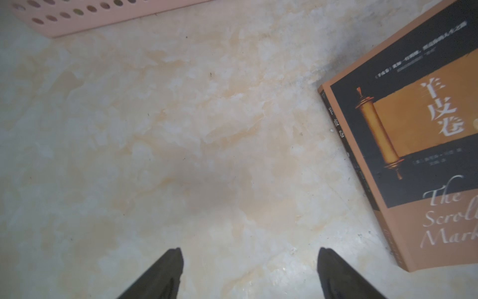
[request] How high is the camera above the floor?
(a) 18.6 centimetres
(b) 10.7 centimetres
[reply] a
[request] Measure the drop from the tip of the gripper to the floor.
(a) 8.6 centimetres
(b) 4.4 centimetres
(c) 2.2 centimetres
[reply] a
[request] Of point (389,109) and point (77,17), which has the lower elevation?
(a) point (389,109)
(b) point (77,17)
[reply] b
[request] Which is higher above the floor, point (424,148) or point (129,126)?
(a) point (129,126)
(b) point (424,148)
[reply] b
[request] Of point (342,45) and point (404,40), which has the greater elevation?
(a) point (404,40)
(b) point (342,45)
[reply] a
